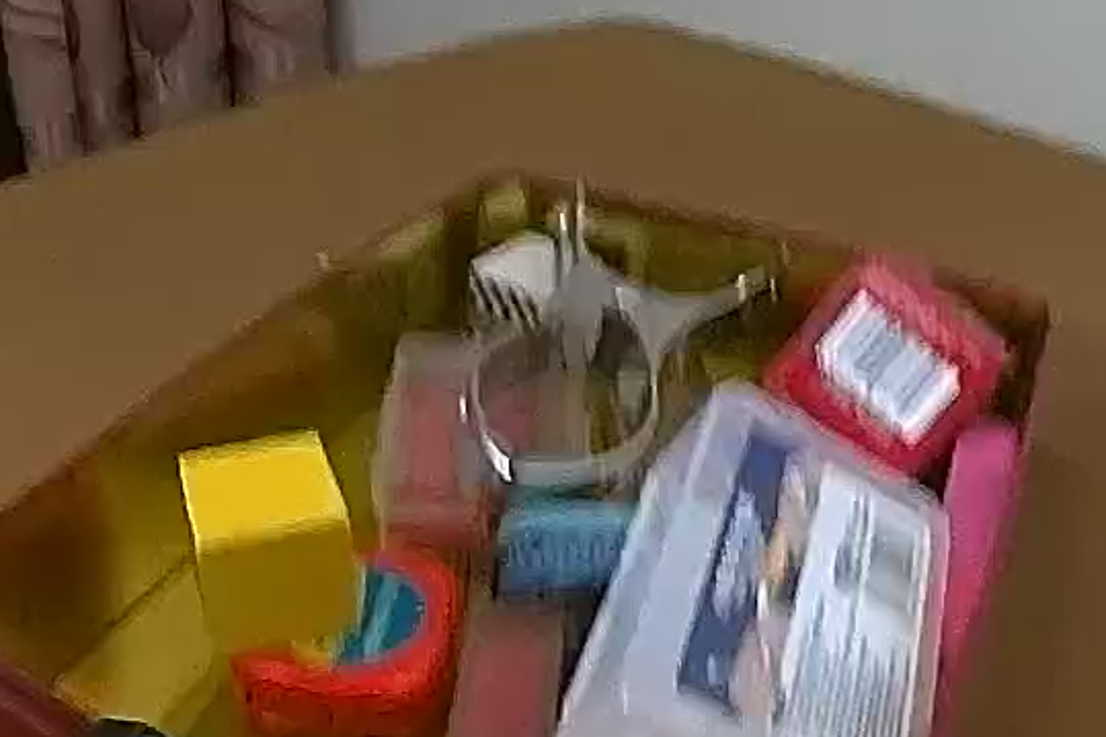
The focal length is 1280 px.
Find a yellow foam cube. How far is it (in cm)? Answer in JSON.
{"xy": [271, 534], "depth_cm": 24.4}
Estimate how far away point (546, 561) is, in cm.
27.7
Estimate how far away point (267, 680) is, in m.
0.255
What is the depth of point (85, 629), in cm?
26.2
